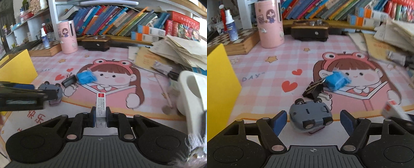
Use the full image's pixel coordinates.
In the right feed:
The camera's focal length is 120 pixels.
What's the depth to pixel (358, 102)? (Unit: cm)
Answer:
I'd estimate 22.0 centimeters.
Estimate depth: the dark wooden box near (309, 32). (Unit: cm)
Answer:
About 38.5 centimeters from the camera.
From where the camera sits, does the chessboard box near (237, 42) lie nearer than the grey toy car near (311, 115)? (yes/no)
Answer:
no
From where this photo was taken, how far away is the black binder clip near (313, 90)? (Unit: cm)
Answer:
Looks like 22.6 centimeters.
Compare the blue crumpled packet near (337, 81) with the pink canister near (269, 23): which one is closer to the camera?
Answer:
That would be the blue crumpled packet.
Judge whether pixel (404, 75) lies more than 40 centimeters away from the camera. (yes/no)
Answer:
no
